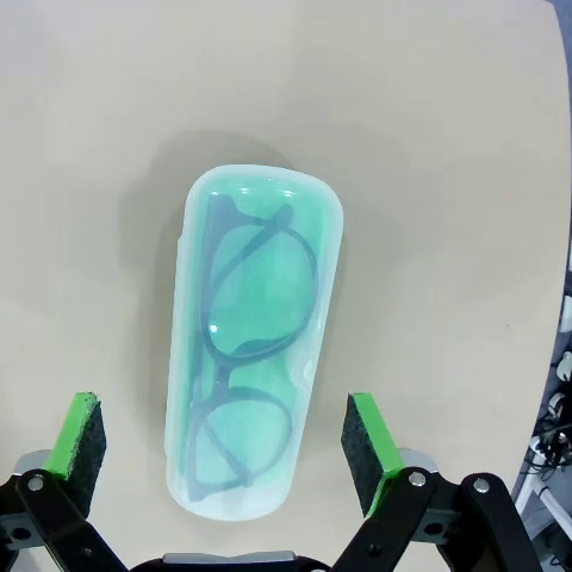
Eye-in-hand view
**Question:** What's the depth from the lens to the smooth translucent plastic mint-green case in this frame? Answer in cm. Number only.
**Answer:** 16.4

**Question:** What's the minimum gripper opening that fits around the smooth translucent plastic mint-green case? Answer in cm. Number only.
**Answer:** 6.2

